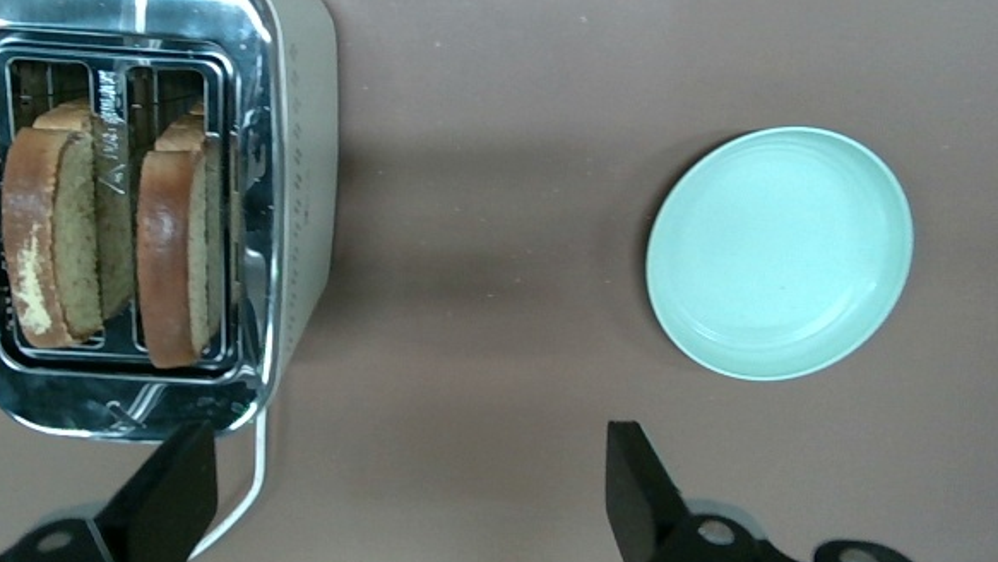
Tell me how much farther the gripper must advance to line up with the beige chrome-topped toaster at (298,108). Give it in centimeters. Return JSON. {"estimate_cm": 18.9}
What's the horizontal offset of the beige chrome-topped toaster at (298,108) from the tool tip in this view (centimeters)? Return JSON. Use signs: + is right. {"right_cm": -7.2}
